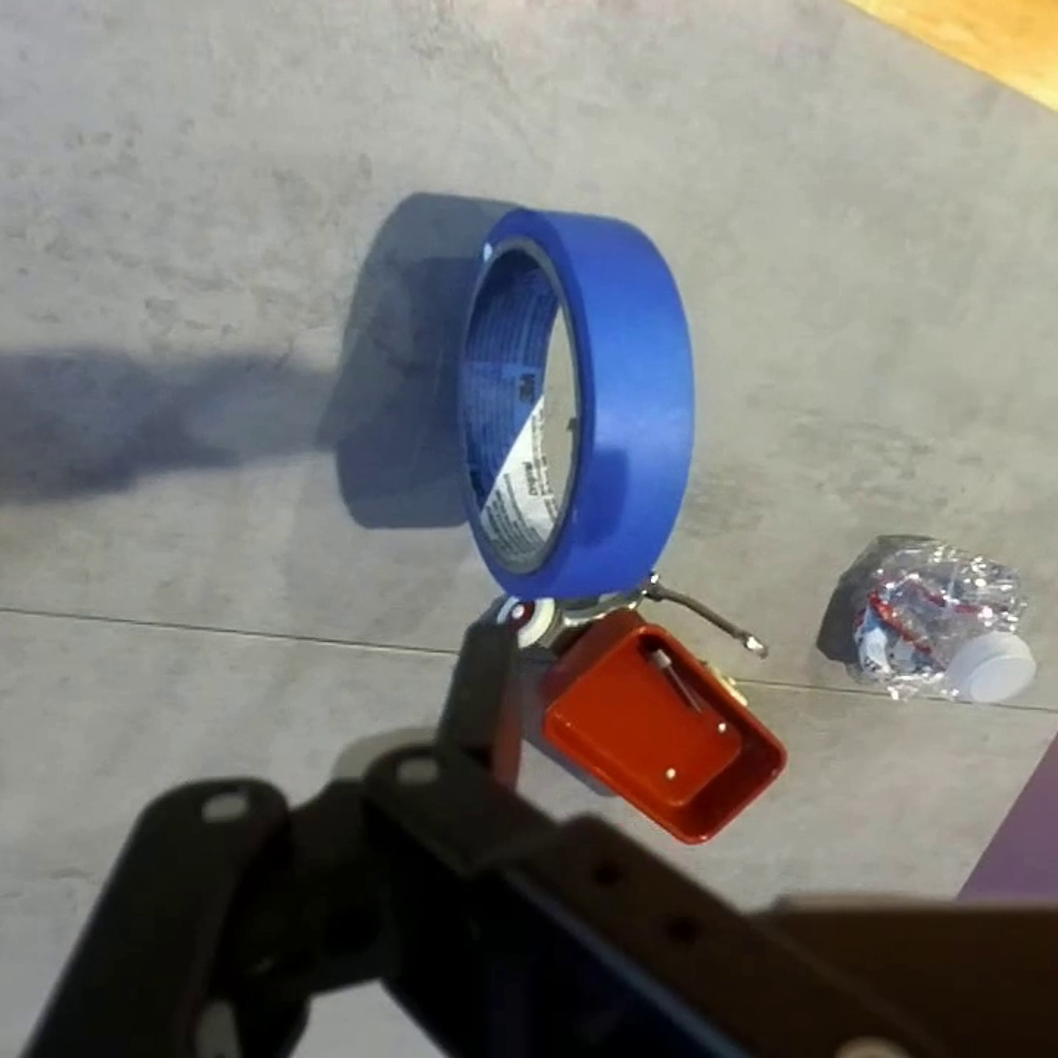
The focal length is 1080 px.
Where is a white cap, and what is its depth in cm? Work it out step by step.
Location: (995, 666)
Edge pixels: (964, 696), (1020, 640)
Apparent size = sqrt((1020 - 964)^2 + (696 - 640)^2) = 79 px
Actual size ≈ 2.7 cm
Depth = focal length * actual size / apparent size = 1080 * 2.7 / 79 = 36.9 cm
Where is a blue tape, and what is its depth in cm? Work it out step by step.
Location: (572, 541)
Edge pixels: (576, 215), (576, 597)
Apparent size = 597 - 215 = 382 px
Actual size ≈ 8.6 cm
Depth = focal length * actual size / apparent size = 1080 * 8.6 / 382 = 24.3 cm
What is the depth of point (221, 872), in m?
0.097
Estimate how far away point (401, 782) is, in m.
0.112
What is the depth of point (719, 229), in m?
0.316
